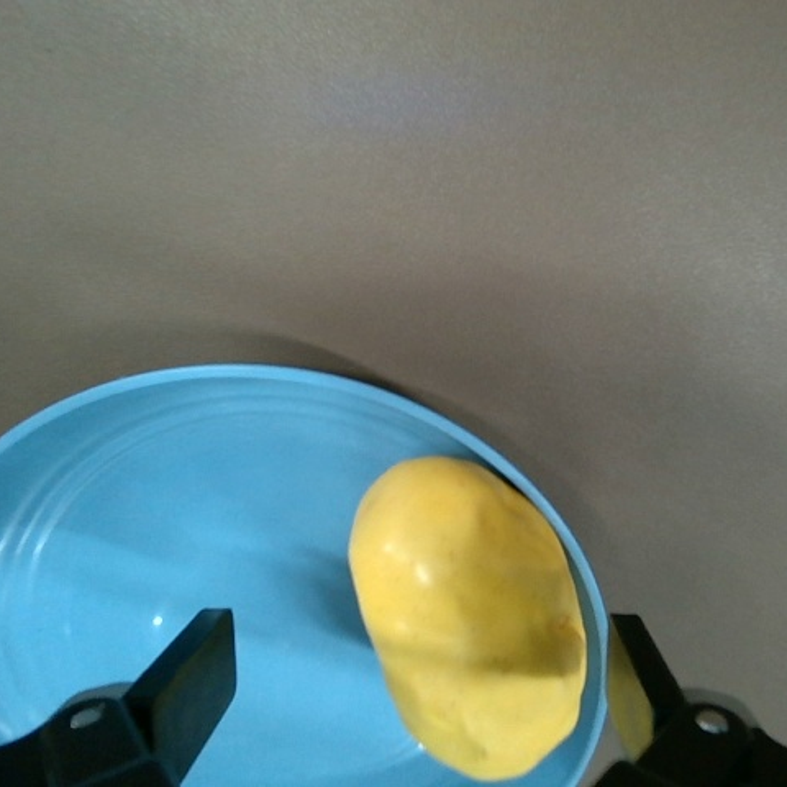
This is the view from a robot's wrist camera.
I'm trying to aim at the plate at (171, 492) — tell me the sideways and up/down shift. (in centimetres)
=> 8 centimetres to the left and 3 centimetres up in the end effector's frame.
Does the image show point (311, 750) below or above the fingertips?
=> Point (311, 750) appears below the fingertips in the image.
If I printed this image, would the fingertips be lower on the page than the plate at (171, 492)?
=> Yes.
